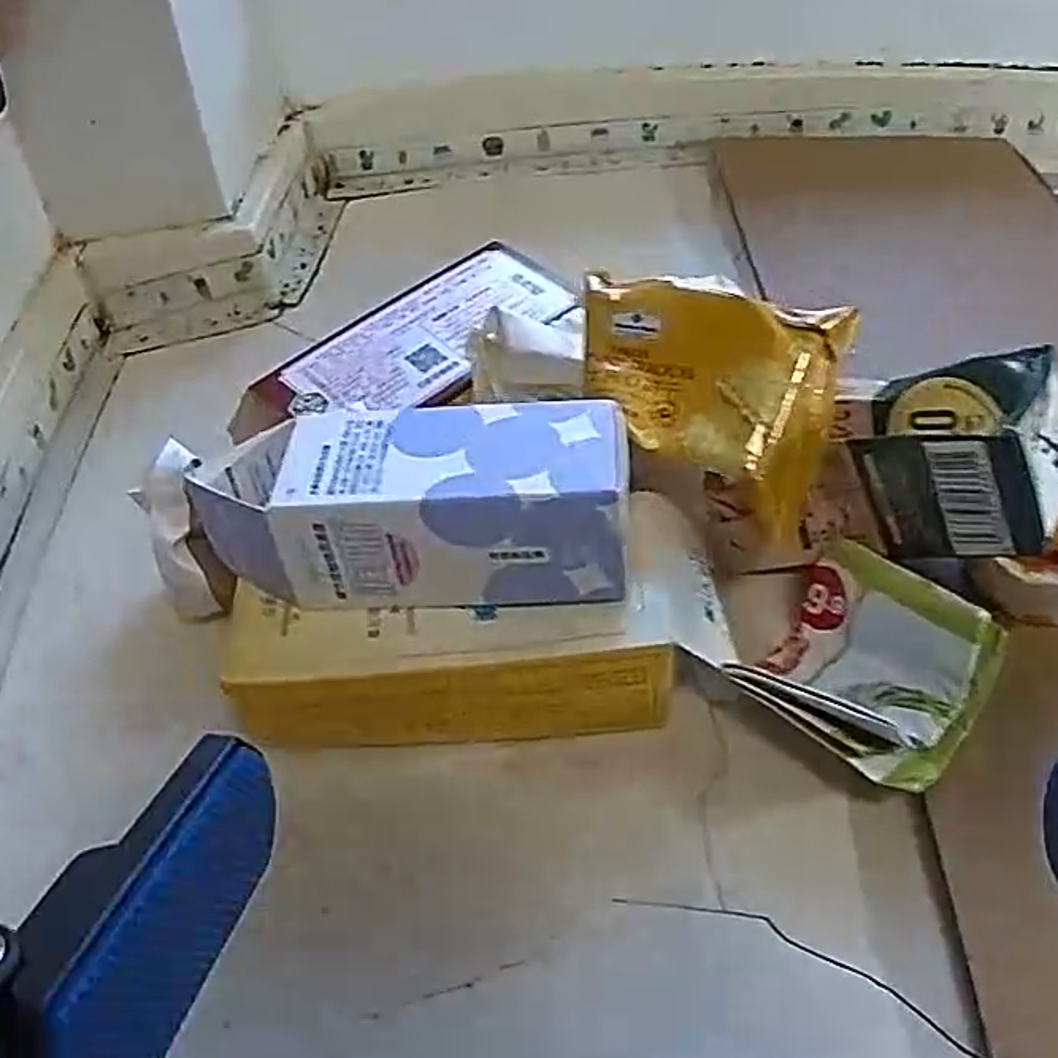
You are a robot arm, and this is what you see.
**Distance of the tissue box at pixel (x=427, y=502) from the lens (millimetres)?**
That's 216 millimetres.

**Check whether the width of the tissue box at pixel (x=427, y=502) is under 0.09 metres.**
yes

